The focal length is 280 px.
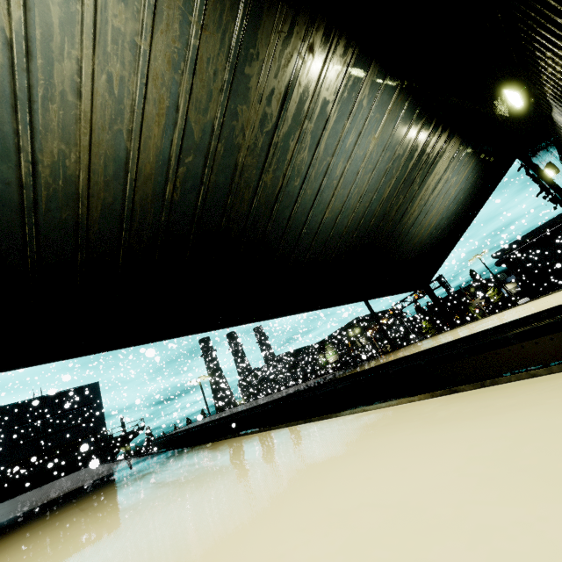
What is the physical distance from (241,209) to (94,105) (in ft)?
7.49

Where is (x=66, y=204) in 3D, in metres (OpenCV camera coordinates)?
(-2.46, -0.88, 3.21)

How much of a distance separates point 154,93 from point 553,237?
60708 mm

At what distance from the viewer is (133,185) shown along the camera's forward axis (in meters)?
3.51

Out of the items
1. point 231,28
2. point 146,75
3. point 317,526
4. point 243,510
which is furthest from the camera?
point 231,28

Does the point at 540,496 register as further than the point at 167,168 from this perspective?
No

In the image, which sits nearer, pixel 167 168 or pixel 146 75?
pixel 146 75

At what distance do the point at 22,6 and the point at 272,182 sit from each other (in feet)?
10.5

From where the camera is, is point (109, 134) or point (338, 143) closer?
point (109, 134)

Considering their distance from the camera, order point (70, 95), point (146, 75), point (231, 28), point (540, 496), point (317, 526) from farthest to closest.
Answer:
1. point (231, 28)
2. point (146, 75)
3. point (70, 95)
4. point (317, 526)
5. point (540, 496)

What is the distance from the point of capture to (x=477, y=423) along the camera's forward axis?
802 mm

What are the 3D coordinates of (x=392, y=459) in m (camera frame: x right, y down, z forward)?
(0.31, 0.50, 0.79)

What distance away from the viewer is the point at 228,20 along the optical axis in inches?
123

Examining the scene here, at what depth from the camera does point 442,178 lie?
8.27 m

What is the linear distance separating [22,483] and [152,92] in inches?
1555

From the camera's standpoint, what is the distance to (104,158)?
10.4ft

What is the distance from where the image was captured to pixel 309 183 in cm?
525

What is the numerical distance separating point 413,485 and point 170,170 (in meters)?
3.99

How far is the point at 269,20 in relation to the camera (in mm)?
3367

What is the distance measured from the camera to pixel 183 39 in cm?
300

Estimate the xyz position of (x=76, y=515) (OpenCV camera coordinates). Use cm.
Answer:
(-133, 153, 183)

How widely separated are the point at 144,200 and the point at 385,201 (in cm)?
575

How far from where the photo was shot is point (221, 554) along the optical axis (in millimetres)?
650
